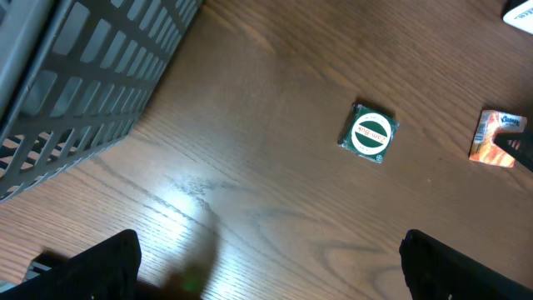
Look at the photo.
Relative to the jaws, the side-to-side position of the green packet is 14 centimeters to the right.
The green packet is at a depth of 36 centimeters.
